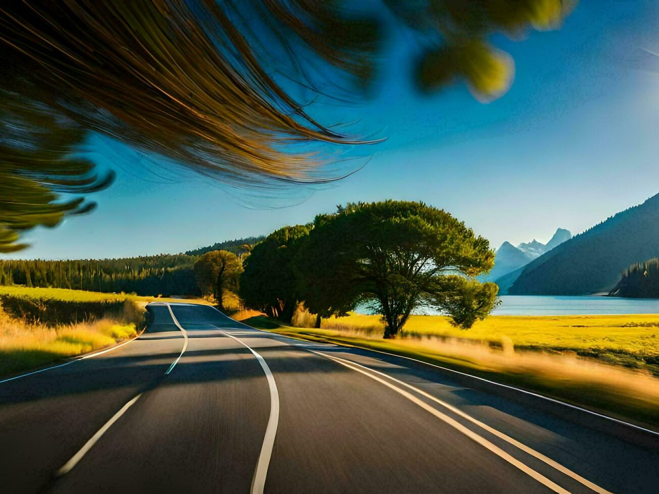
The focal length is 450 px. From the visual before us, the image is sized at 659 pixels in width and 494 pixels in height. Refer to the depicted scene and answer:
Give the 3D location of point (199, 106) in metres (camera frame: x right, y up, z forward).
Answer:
(-0.66, 0.72, 2.29)

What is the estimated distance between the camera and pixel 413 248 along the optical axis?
3091 centimetres

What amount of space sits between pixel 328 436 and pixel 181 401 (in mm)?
3582

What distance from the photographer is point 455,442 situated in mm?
5775

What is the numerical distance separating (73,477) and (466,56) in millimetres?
4950

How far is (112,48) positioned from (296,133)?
110 cm

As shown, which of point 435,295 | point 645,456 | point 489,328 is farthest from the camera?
point 489,328

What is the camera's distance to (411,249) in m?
31.1

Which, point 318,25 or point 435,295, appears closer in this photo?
point 318,25

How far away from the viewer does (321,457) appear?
5.07 metres

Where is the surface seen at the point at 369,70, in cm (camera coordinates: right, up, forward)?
(23, 100, 255)

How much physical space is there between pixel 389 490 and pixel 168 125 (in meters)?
3.65

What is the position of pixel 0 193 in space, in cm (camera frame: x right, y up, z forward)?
(-275, 45, 373)

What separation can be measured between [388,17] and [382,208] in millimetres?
31968

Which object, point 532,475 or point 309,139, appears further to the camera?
point 532,475

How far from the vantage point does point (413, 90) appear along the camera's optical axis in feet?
8.21

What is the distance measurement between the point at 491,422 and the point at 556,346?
2468 cm

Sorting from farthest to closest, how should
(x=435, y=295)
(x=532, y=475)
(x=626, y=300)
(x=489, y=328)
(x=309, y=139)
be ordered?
1. (x=626, y=300)
2. (x=489, y=328)
3. (x=435, y=295)
4. (x=532, y=475)
5. (x=309, y=139)

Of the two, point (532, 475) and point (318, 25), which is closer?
point (318, 25)

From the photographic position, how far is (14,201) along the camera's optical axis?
13.1ft

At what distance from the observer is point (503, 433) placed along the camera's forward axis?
635 cm

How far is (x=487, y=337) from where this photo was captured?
34544 millimetres

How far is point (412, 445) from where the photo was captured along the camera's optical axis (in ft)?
18.2
